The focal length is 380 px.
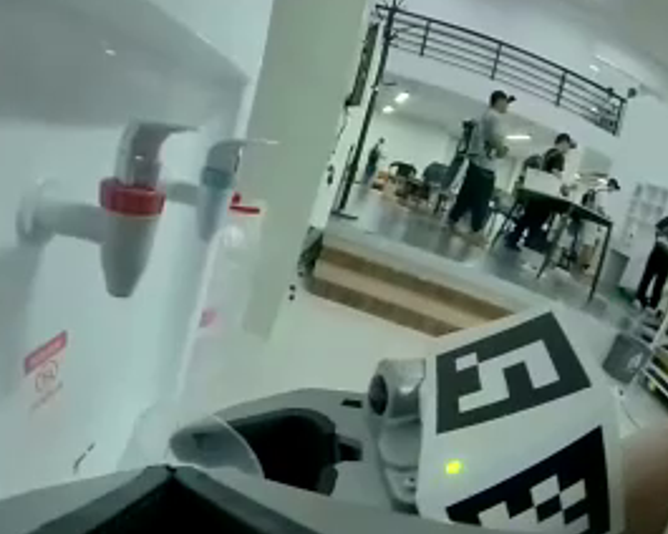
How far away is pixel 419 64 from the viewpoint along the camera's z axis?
7365 mm

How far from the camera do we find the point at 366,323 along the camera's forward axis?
6.591ft

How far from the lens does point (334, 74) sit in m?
1.22

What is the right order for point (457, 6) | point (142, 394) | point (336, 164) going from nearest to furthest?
point (142, 394) < point (336, 164) < point (457, 6)

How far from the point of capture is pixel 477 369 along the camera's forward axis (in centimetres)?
15.3

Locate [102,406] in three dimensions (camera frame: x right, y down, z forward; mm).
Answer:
(-165, 108, 236)

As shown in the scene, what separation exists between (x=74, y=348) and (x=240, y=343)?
1.25 meters

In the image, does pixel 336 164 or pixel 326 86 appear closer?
pixel 326 86

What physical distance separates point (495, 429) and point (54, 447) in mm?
239

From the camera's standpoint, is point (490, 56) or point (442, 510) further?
point (490, 56)

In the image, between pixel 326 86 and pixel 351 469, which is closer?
pixel 351 469

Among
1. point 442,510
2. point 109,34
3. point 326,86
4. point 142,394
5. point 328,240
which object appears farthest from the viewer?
point 328,240

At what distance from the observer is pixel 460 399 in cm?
14.3

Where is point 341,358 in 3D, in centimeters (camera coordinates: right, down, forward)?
(4.1, 37.0, 158.8)

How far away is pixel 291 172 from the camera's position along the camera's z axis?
4.290ft

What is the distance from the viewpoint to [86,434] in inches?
8.75

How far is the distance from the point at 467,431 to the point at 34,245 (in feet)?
0.59

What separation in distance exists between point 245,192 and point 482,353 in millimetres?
1256

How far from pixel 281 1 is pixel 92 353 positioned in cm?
134.0

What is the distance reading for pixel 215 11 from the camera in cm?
16.4

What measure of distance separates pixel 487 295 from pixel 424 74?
628.7 cm

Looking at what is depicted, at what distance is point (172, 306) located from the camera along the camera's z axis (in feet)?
1.01

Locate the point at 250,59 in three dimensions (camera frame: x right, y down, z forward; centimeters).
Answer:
(-4.9, -14.8, 25.2)
